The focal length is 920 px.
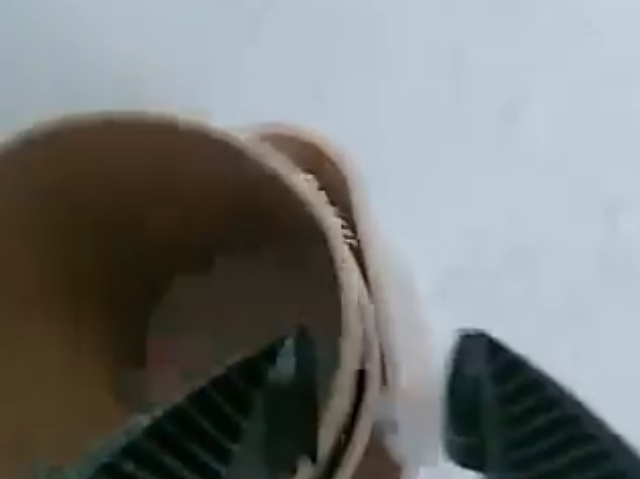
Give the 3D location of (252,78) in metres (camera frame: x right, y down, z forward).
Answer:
(-0.025, -0.059, 0.337)

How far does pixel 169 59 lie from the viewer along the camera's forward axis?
1.124 feet

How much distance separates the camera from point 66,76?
0.349m

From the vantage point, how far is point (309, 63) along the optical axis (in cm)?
33.4

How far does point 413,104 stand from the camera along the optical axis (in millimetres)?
326

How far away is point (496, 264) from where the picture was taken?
1.038ft

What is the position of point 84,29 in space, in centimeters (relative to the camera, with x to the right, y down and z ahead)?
(-9.0, -8.0, 34.9)

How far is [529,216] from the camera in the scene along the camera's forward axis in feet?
1.038

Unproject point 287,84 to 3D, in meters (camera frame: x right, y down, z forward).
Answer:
(-0.012, -0.057, 0.335)

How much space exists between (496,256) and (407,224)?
3.3 cm

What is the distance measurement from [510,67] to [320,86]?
0.068m

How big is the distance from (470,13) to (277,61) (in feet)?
0.236

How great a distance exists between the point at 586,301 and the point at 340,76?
117 mm

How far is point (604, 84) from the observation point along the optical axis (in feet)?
1.037

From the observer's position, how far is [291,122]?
13.13 inches

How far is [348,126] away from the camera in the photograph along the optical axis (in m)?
0.330
